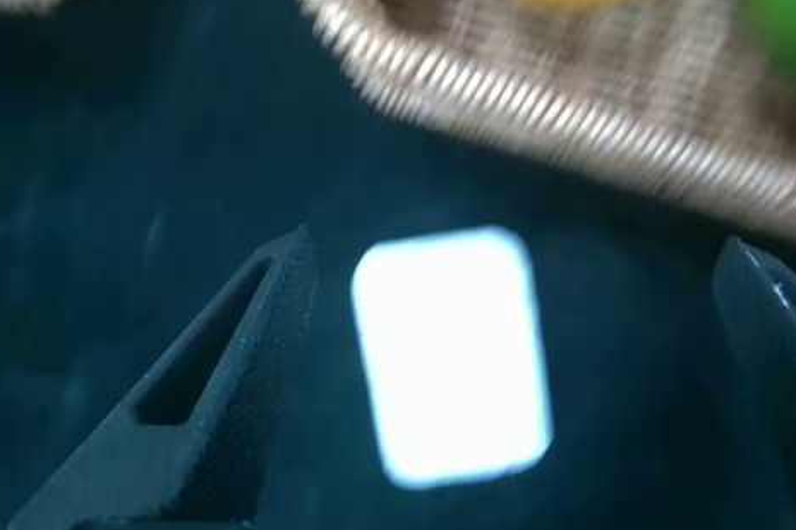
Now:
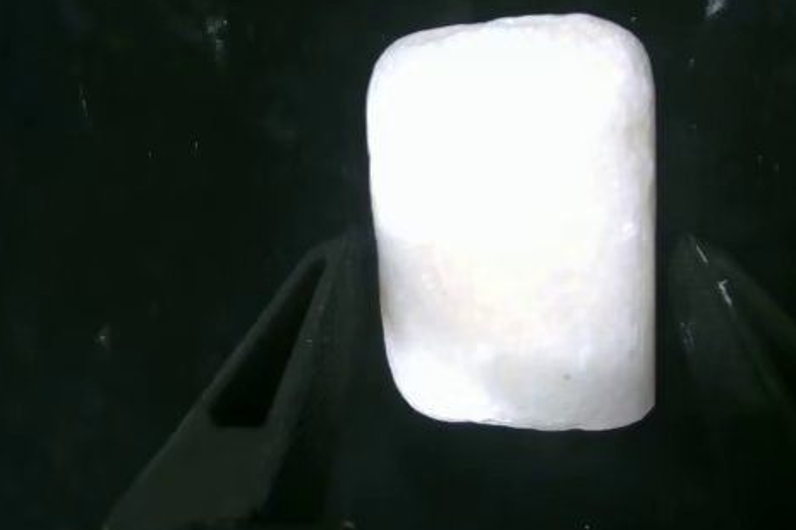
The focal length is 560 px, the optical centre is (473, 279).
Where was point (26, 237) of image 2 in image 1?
out of view
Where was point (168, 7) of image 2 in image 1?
out of view
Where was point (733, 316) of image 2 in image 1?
on the gripper
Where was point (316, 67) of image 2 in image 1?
out of view
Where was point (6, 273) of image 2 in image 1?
out of view
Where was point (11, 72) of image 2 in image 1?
out of view
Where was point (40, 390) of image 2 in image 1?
out of view
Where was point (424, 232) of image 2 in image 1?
out of view
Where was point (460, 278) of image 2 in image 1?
out of view
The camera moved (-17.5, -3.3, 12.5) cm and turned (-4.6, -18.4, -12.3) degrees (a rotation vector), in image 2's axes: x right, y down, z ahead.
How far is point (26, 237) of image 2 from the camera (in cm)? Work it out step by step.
Match in image 1: out of view, so can't triangulate
Depth ≈ 17.9 cm
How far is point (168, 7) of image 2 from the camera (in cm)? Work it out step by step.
Match in image 1: out of view, so can't triangulate
Depth ≈ 14.8 cm
